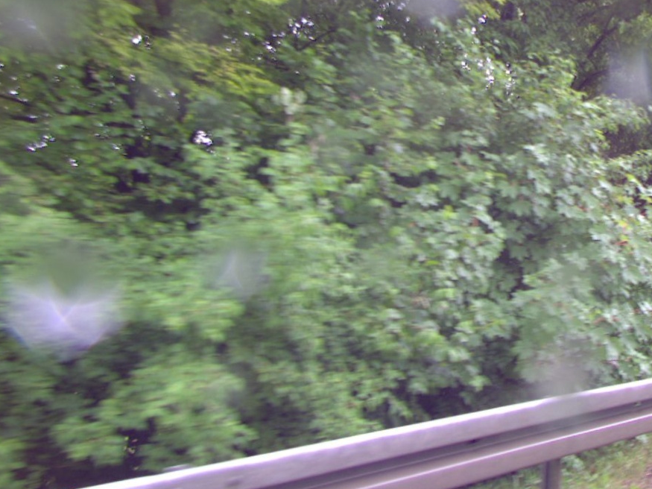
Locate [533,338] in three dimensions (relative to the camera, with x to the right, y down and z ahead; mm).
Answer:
(1380, 601, 4767)

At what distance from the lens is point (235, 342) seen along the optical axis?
4.04 meters

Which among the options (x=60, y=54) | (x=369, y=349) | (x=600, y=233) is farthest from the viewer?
(x=60, y=54)

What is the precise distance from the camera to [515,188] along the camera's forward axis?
5712mm

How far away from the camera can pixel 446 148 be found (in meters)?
5.93

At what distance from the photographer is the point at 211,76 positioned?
7.26 metres

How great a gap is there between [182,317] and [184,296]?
0.36 meters

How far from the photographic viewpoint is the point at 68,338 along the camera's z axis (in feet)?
13.7

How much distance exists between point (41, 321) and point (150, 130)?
3930mm

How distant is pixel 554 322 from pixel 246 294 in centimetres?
199

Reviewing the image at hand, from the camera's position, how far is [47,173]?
5.81 metres

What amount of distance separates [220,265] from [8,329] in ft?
3.79

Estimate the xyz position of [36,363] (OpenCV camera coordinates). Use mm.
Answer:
(-1425, 573, 3881)

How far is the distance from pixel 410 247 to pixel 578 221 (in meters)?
1.98

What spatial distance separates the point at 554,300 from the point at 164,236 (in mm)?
2423

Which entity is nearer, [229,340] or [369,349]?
[229,340]

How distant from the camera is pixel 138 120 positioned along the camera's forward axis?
20.3ft

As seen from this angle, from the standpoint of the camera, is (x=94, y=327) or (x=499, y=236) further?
(x=499, y=236)

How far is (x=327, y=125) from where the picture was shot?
6050 mm

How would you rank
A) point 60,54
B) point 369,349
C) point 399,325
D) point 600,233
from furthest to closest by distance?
point 60,54
point 600,233
point 369,349
point 399,325

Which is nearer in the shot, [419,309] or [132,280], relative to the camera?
[132,280]

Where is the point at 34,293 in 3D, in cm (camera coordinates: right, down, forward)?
(-132, 22, 356)

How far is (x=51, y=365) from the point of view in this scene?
4391 millimetres
